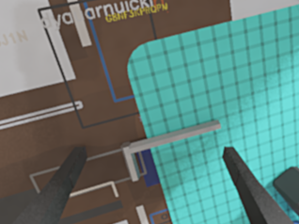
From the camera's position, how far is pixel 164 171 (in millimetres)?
138

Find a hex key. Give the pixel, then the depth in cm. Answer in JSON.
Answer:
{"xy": [161, 140], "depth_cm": 12.0}

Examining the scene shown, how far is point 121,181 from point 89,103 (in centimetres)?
6.4

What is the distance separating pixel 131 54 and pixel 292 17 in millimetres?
112

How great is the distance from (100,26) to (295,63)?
13.7cm

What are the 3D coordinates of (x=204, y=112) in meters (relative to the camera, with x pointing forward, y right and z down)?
(0.123, 0.039, -0.001)

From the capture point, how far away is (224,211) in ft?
0.521

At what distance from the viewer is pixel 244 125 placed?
0.130 metres

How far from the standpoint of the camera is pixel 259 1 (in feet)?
0.322

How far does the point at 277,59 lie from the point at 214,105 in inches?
2.18

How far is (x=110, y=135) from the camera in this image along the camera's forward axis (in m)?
0.123

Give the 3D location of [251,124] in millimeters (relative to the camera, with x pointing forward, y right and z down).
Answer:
(130, 78, 9)

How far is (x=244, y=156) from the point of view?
141mm

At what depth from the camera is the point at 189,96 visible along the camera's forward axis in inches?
4.61

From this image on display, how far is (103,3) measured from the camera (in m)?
0.092
